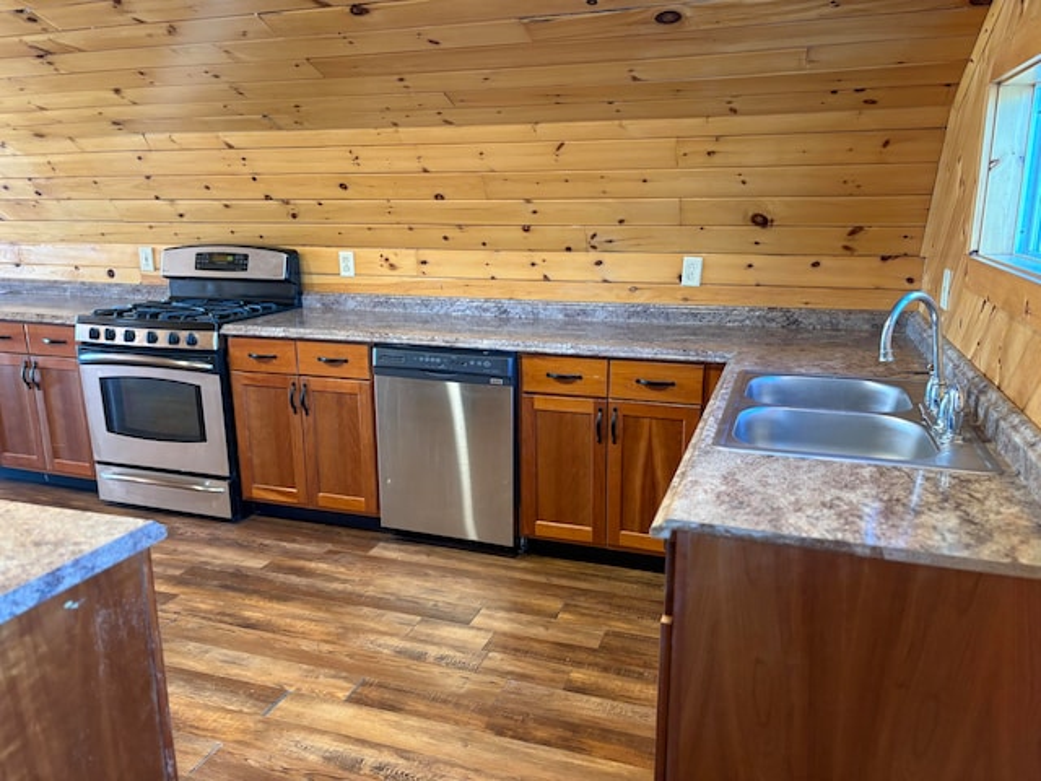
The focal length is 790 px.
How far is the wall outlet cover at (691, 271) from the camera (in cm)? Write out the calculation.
Edges: (691, 255), (691, 287)
Physical span ≈ 13.1 cm
Span in pixels = 287 - 255 = 32 px
Depth = focal length * physical span / span in pixels = 790 * 13.1 / 32 = 323.4 cm
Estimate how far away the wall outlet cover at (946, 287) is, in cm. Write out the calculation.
Edges: (948, 268), (943, 310)
Physical span ≈ 13.4 cm
Span in pixels = sqrt((948 - 943)^2 + (310 - 268)^2) = 42 px
Depth = focal length * physical span / span in pixels = 790 * 13.4 / 42 = 252.0 cm
